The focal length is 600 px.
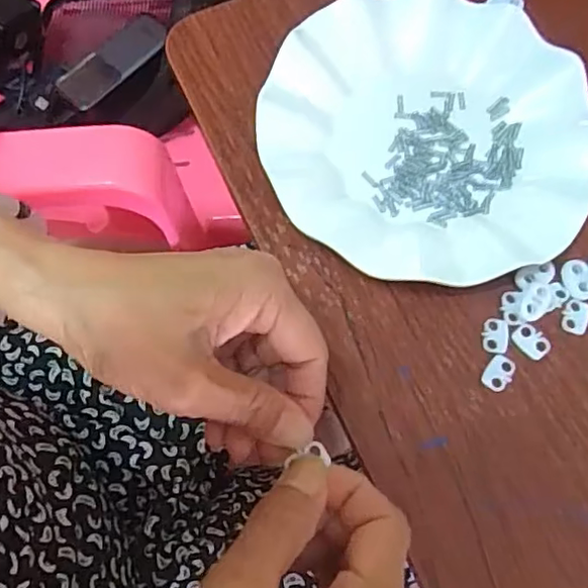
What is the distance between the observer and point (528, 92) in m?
0.367

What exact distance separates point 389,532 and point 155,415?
24.4 cm

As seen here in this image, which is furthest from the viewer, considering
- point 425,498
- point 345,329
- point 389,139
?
point 389,139

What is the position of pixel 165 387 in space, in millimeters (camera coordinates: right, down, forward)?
(-46, 33, 210)

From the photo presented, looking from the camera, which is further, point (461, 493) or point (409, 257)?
point (409, 257)

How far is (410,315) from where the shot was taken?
329mm

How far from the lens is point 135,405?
1.393 ft

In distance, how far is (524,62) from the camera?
14.67 inches

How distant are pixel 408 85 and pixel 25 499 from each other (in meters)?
0.320

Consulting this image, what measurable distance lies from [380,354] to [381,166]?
110mm

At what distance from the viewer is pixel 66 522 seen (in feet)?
1.072

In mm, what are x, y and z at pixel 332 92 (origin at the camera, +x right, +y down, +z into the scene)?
(23, -120, 365)

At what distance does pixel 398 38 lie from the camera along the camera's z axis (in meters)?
0.376

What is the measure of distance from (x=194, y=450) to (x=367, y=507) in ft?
0.725

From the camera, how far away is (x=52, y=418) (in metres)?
0.393

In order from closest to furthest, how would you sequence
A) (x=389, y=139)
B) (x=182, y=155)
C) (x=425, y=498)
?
(x=425, y=498) → (x=389, y=139) → (x=182, y=155)

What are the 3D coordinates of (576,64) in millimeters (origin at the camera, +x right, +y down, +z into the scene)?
(166, -135, 365)

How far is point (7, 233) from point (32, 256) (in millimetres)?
17

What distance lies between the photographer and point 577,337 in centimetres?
32.6

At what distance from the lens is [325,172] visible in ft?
1.140

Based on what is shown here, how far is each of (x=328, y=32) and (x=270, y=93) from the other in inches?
2.45

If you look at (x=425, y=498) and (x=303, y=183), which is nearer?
(x=425, y=498)

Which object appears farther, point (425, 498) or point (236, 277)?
point (425, 498)
